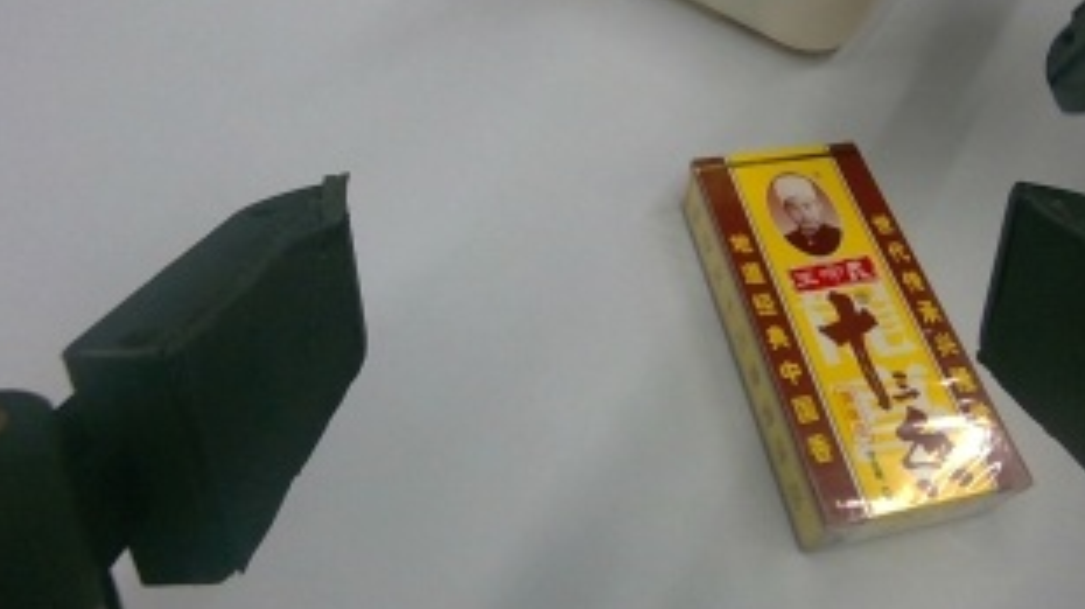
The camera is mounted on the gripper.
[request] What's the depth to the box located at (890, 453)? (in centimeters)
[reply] approx. 19.2 centimeters
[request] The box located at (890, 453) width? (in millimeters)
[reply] approx. 61 millimeters
